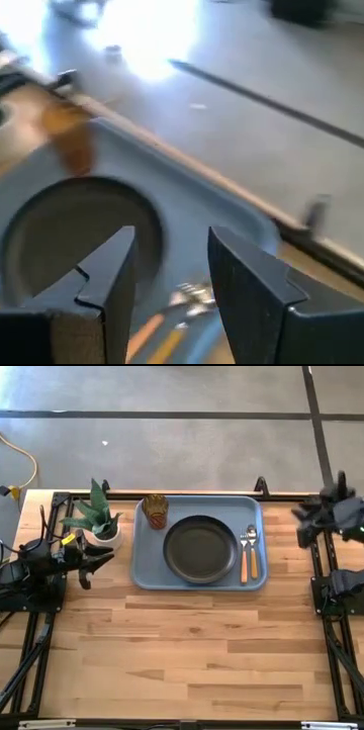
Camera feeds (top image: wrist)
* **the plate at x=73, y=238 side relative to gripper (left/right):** left
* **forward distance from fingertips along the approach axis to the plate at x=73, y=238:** 35.8 centimetres
